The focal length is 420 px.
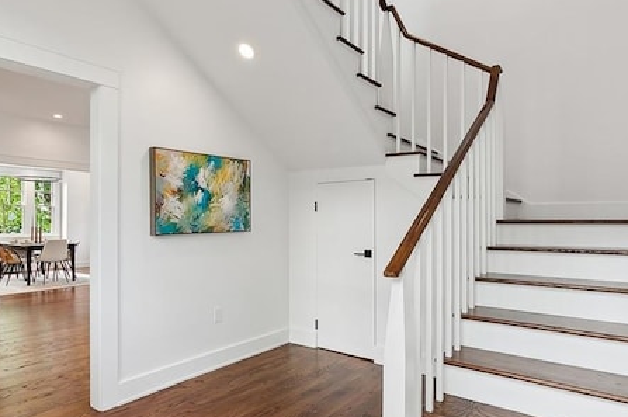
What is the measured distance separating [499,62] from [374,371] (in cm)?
308

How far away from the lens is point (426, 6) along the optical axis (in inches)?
170

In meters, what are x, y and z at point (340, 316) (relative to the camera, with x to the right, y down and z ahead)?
(0.26, 1.07, 4.07)

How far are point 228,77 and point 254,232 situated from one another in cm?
146

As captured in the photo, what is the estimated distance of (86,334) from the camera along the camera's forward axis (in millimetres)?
4562

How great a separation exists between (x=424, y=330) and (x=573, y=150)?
265cm

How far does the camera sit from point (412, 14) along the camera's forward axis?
440 centimetres

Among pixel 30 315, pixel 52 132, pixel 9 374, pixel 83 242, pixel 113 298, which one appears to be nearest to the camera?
pixel 113 298

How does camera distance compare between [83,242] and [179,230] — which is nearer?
[179,230]

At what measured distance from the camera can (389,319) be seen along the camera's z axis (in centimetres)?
172

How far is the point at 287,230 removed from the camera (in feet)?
14.7

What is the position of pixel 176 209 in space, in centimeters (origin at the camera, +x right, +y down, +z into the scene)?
(-110, 1, 328)

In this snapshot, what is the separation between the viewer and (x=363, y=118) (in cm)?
335

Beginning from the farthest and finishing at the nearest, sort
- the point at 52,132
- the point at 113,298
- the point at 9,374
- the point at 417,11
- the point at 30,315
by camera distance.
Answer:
1. the point at 52,132
2. the point at 30,315
3. the point at 417,11
4. the point at 9,374
5. the point at 113,298

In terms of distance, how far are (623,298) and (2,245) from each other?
32.1 ft

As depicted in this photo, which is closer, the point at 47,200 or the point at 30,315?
the point at 30,315

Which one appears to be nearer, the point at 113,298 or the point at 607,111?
the point at 113,298

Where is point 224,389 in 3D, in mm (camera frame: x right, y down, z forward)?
(-701, 1406, 3175)

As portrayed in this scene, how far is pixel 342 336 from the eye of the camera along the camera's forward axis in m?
4.05

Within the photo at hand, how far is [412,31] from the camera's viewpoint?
4.40 metres

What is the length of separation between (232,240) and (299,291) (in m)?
1.01

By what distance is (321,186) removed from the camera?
168 inches

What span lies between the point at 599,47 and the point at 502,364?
3.00 meters
